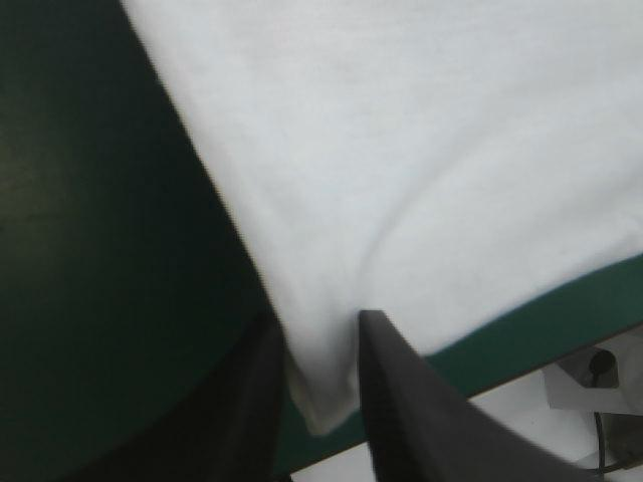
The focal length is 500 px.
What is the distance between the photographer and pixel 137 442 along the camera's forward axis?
0.223 feet

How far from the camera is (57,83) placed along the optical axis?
0.137 m

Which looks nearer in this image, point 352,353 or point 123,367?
point 352,353

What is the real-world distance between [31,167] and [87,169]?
0.015 m

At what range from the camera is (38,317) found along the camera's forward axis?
0.156 m

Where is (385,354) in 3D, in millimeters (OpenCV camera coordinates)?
(13, 26, 93)

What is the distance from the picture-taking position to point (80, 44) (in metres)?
0.135

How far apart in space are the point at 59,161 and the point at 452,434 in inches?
4.97

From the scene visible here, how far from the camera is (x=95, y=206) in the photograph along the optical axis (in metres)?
0.148

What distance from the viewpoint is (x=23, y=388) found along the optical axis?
0.531 ft

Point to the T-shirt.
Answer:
[402, 181]

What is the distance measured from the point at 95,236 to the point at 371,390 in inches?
3.84

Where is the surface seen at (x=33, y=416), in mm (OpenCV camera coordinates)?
(-94, 66, 166)

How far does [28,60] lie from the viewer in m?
0.133

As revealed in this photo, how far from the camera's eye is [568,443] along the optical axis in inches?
18.02

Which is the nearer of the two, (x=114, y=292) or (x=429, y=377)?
(x=429, y=377)

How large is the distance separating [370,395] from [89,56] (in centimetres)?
11.4

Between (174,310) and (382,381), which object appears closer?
(382,381)
